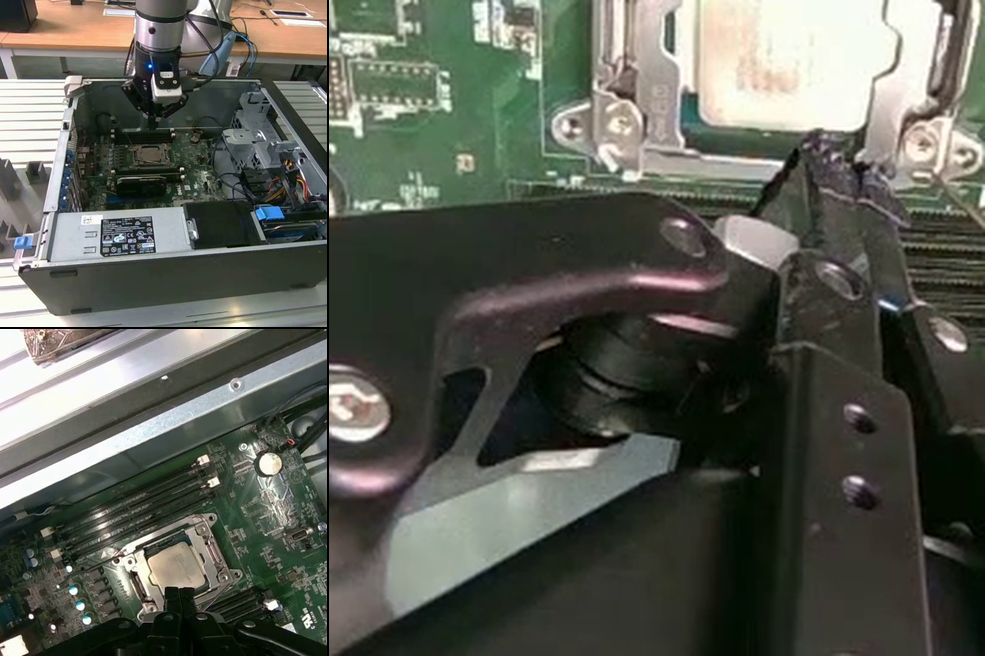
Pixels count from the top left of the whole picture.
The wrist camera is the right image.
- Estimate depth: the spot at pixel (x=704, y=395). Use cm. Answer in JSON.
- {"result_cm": 11.4}
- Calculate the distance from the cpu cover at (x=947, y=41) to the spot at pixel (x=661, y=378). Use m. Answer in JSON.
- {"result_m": 0.140}
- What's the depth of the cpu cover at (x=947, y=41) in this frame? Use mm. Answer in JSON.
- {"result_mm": 215}
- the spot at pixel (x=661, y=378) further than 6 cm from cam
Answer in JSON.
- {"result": true}
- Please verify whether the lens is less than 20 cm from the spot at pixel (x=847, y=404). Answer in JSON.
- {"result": true}
